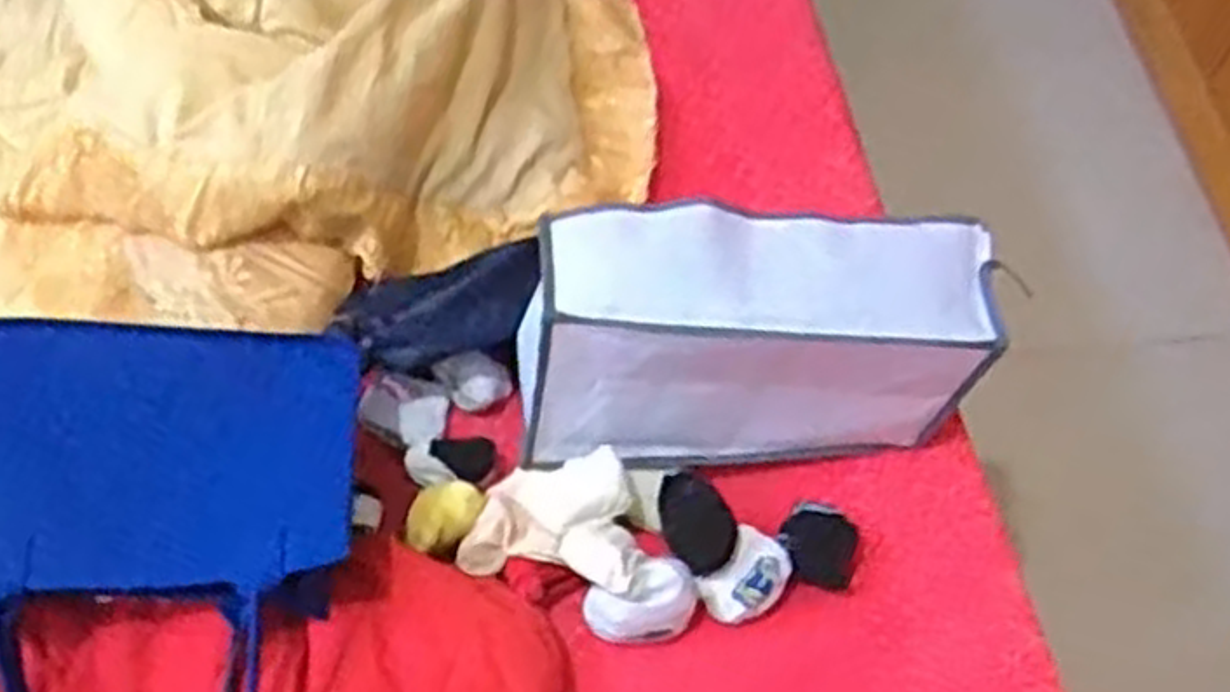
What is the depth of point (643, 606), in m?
0.90
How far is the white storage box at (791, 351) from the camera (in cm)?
94.8
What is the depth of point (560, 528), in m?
0.91
